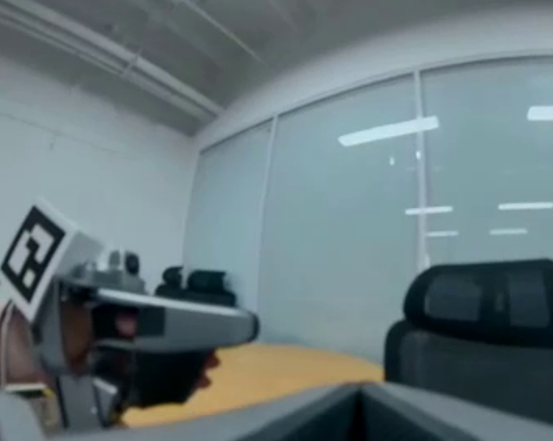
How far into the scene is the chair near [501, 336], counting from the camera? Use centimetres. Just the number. 29.8
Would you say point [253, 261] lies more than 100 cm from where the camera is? yes
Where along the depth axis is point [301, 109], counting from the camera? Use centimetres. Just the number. 178.3
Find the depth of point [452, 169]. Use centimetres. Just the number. 96.6
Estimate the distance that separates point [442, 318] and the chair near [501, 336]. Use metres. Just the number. 0.132
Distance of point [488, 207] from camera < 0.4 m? no
